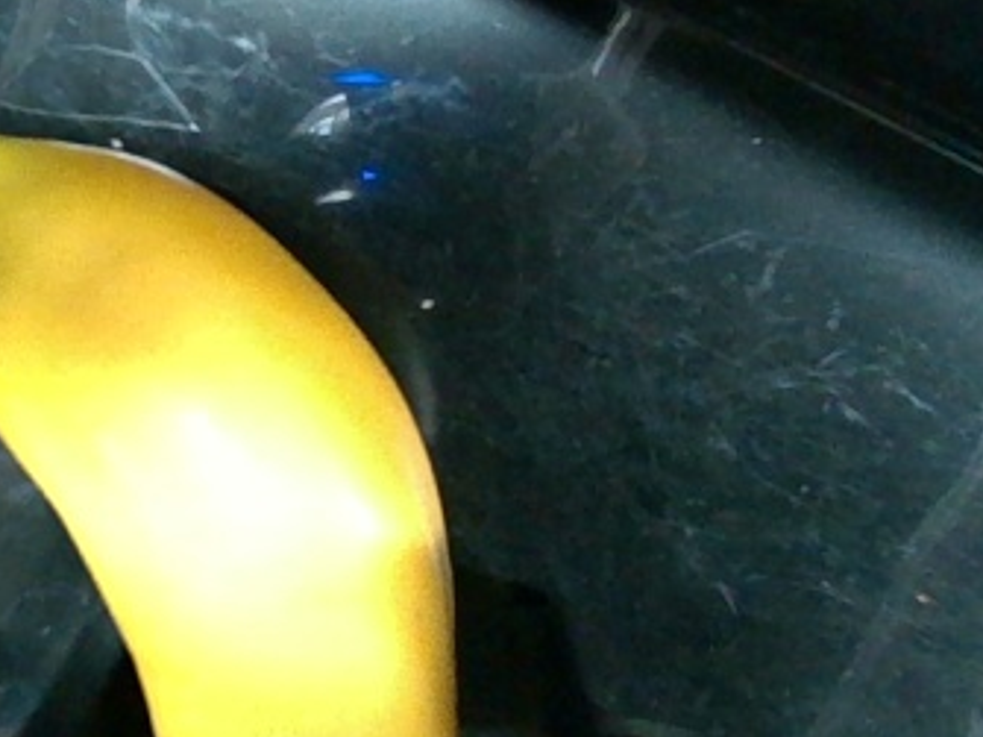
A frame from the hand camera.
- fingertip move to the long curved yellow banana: Left: 1.0 centimetres / up: 4.9 centimetres / back: 4.6 centimetres.
